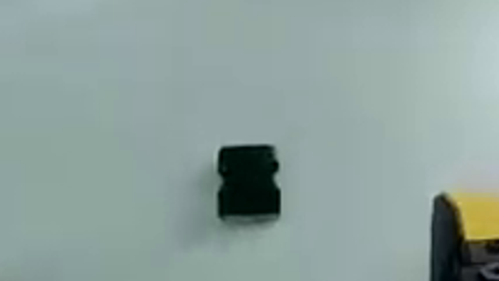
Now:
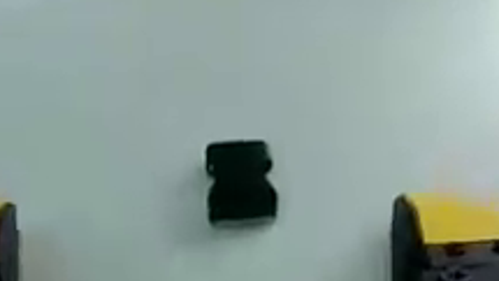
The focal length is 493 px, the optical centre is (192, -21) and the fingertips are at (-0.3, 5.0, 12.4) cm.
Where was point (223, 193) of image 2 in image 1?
[233, 194]
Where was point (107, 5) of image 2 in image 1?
[134, 17]
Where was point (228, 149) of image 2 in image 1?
[239, 152]
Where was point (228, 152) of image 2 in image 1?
[238, 154]
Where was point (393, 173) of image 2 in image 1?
[405, 178]
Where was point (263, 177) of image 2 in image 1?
[270, 178]
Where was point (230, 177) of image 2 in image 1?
[240, 178]
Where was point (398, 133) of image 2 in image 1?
[411, 141]
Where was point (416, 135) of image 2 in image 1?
[430, 144]
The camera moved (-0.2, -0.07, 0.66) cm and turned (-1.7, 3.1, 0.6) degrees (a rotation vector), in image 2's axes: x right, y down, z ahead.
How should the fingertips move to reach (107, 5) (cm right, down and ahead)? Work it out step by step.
Same point in image 1: (134, 17)
Lens distortion: small
With the camera's turn undone = (134, 17) rotated by (1.7, -3.1, -0.6) degrees = (107, 3)
Disparity in y = 3 − 5 = -2 px, too small to triangulate
Depth ≈ 27.7 cm
Right of the camera = (x − centre x) × depth ÷ focal length = (107 − 192) × 27.7 ÷ 493 = -4.8 cm
Down from the camera = (y − centre y) × depth ÷ focal length = (5 − (-21)) × 27.7 ÷ 493 = 1.5 cm
Offset = (right, down, depth) − fingertips = (-4.8, 1.5, 27.7) − (-0.3, 5.0, 12.4) = (-4.5, -3.5, 15.3) cm
Between the fingers? no
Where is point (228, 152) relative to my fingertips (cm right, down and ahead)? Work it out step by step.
Same point in image 1: (238, 154)
Lens distortion: too large to triangulate
Depth ≈ 15.0 cm
Right of the camera ≈ 1.1 cm
Down from the camera ≈ 5.5 cm
Offset = (right, down, depth) − fingertips = (1.1, 5.5, 15.0) − (-0.3, 5.0, 12.4) = (1.4, 0.5, 2.6) cm
Between the fingers? no
